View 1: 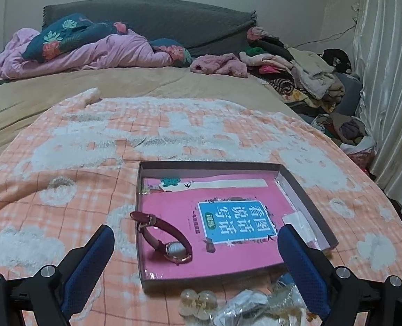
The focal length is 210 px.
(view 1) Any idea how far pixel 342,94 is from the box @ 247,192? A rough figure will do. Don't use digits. one hundred seventy-eight centimetres
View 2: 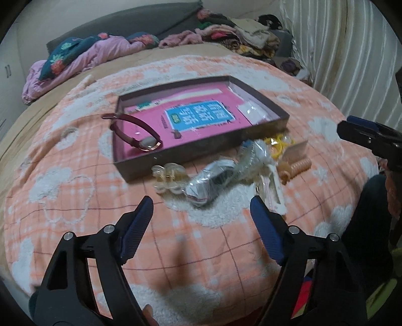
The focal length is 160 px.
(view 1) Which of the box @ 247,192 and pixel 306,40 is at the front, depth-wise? the box @ 247,192
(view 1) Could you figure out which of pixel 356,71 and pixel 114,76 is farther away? pixel 356,71
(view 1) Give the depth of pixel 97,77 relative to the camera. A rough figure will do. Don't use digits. one hundred three centimetres
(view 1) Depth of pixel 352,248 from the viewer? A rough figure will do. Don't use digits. thirty-one centimetres
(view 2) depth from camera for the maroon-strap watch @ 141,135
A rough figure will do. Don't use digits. twenty-six centimetres
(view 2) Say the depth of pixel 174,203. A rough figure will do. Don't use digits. eighteen centimetres
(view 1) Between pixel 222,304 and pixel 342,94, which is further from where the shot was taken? pixel 342,94
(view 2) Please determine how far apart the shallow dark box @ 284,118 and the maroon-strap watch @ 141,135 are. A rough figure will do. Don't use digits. twenty-six centimetres
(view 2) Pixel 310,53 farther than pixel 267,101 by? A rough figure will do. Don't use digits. seventy-nine centimetres
